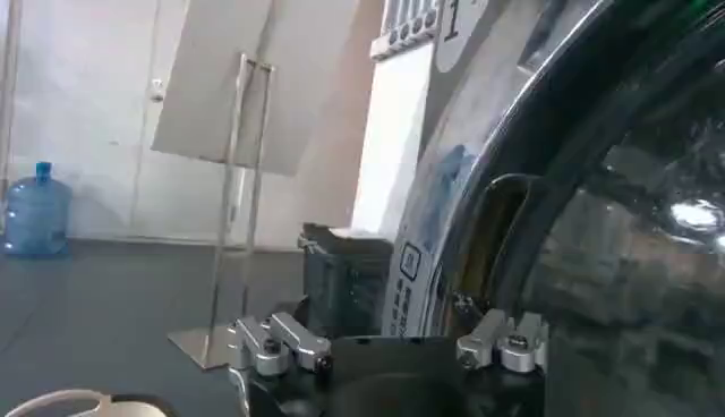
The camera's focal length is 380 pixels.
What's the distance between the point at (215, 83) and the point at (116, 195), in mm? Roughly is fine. Somewhere around 2176 millimetres.
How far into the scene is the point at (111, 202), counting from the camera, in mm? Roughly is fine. The point at (111, 202) sits about 2809 millimetres away.
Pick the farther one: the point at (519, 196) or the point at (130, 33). The point at (130, 33), I'd say.
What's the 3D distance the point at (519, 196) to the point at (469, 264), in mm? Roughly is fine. The distance is about 56 millimetres.
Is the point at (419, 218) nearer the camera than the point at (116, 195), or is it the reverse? The point at (419, 218) is nearer the lens.
